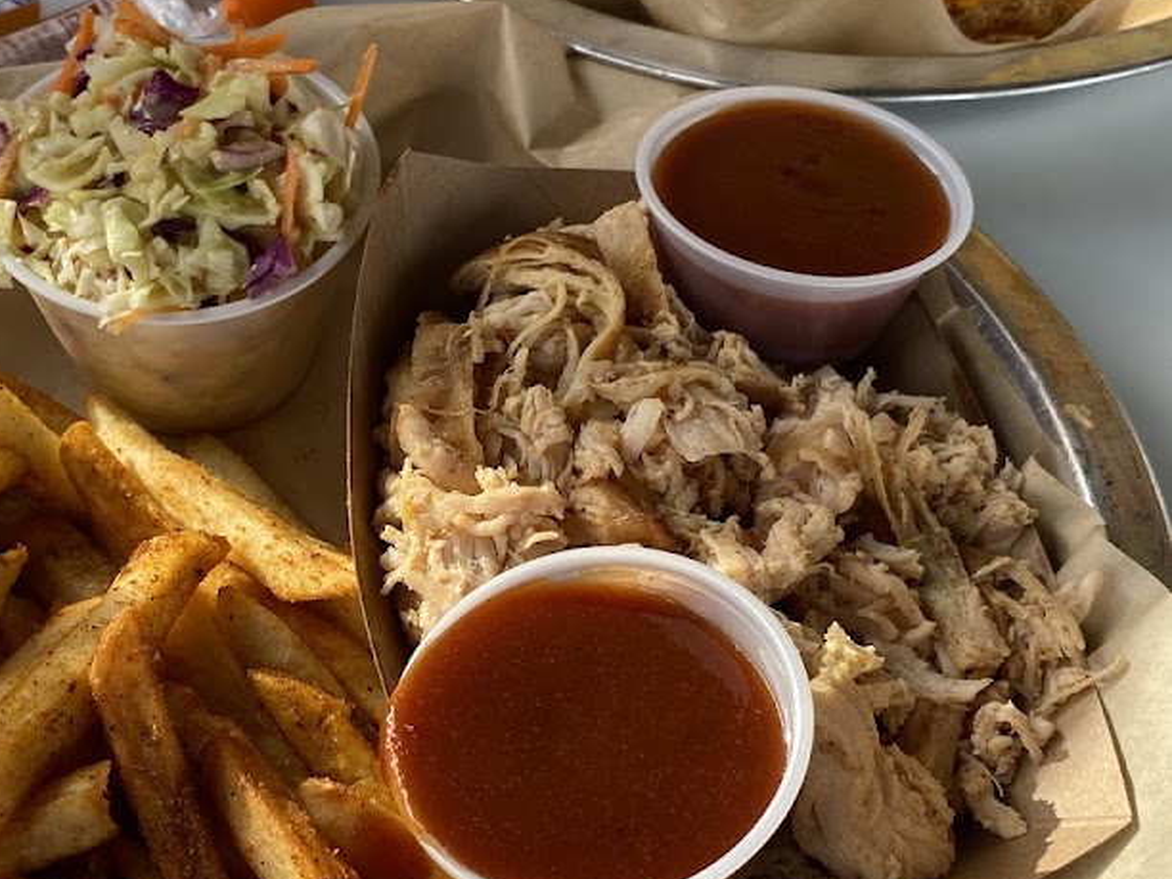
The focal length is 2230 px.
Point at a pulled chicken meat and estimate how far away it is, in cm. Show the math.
Location: (763, 514)
Endpoints: (460, 286), (1019, 768)
Size in pixels = sqrt((1019 - 460)^2 + (768 - 286)^2) = 738 px
Actual size ≈ 12.4 cm
Depth = focal length * actual size / size in pixels = 2230 * 12.4 / 738 = 37.5 cm
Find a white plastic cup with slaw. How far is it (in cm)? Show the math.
Location: (217, 338)
Endpoints: (92, 387), (368, 223)
Size in pixels = sqrt((368 - 92)^2 + (387 - 223)^2) = 321 px
Actual size ≈ 6.0 cm
Depth = focal length * actual size / size in pixels = 2230 * 6.0 / 321 = 41.7 cm
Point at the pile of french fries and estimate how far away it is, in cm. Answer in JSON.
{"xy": [100, 791], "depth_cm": 34.1}
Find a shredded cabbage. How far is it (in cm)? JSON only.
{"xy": [159, 177], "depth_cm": 39.8}
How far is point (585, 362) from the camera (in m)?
0.385
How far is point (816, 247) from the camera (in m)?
0.396
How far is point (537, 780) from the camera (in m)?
0.335
